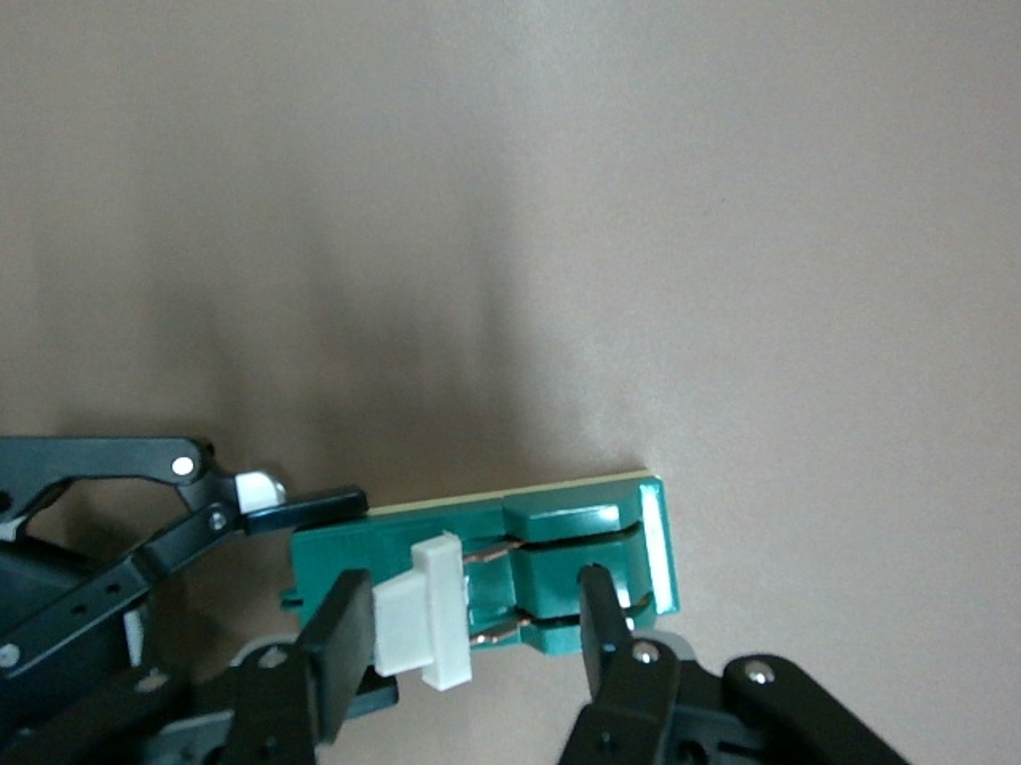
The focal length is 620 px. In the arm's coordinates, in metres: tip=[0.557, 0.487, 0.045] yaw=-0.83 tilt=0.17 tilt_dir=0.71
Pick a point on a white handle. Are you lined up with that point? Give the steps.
White handle: pixel (423, 614)
Going straight down, the gripper lands at: (474, 606)
Gap right in the picture ~ -0.012 m
Gap up in the picture ~ 0.000 m
Picture right, in the arm's axes = (cos(yaw), sin(yaw)) = (cos(-0.83), sin(-0.83)) = (0.675, -0.738)
Picture up, in the arm's axes = (-sin(yaw), cos(yaw)) = (0.738, 0.675)
Move = gap right * picture right + gap up * picture up = -0.012 * (0.675, -0.738) + 0.000 * (0.738, 0.675) = (-0.008, 0.009) m
Target = tip + move = (0.557, 0.487) + (-0.008, 0.009) = (0.549, 0.496) m
Length of the move = sqrt((-0.008)**2 + 0.009**2) = 0.012 m
Lined up (within 0.02 m)? 0.012 < 0.02, so yes
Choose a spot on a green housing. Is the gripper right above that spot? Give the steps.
Green housing: pixel (559, 568)
Going straight down, the gripper lands at: (474, 606)
Gap right in the picture ~ 0.024 m
Gap up in the picture ~ 0.008 m
Picture right, in the arm's axes = (cos(yaw), sin(yaw)) = (cos(-0.83), sin(-0.83)) = (0.675, -0.738)
Picture up, in the arm's axes = (-sin(yaw), cos(yaw)) = (0.738, 0.675)
Move = gap right * picture right + gap up * picture up = 0.024 * (0.675, -0.738) + 0.008 * (0.738, 0.675) = (0.022, -0.012) m
Target = tip + move = (0.557, 0.487) + (0.022, -0.012) = (0.579, 0.475) m
Length of the move = sqrt(0.022**2 + (-0.012)**2) = 0.025 m
Lined up (within 0.02 m)? 0.025 >= 0.02, so no
